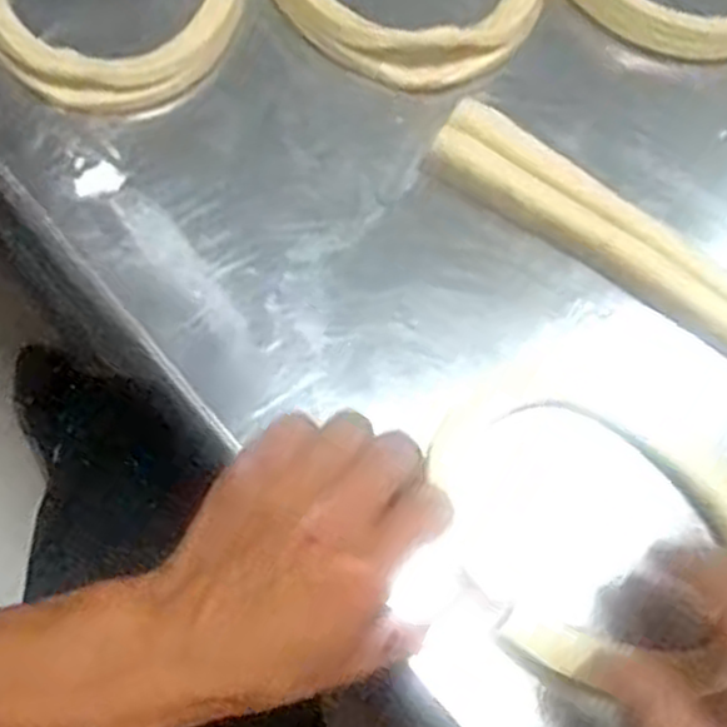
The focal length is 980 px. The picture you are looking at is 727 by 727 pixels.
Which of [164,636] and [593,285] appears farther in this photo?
[593,285]

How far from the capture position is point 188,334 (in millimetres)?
448

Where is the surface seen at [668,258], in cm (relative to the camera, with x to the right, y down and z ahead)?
(14.3, -4.7, 48.0)

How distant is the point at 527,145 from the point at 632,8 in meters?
0.112

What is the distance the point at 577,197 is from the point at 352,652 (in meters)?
0.250

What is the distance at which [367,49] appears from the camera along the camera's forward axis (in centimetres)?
49.6

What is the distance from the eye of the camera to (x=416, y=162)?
487 mm

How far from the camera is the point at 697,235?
0.491m

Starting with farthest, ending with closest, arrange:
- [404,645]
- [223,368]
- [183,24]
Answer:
[183,24] → [223,368] → [404,645]

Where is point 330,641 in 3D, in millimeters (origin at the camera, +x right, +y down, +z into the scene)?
(-12, 101, 344)

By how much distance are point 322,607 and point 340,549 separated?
0.071ft

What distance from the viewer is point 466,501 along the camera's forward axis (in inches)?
17.06

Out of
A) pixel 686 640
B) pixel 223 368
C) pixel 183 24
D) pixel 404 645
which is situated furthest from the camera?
pixel 183 24

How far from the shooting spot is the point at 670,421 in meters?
0.459

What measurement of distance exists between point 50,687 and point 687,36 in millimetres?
448

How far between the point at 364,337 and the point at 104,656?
189 mm

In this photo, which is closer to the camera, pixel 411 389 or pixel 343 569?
pixel 343 569

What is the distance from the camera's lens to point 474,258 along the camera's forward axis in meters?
0.477

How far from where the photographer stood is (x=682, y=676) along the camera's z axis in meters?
0.321

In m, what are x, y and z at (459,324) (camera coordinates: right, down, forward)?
(0.044, -0.016, 0.467)

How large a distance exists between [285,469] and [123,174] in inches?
7.61

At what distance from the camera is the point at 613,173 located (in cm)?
49.2

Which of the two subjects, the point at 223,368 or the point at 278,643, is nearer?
the point at 278,643
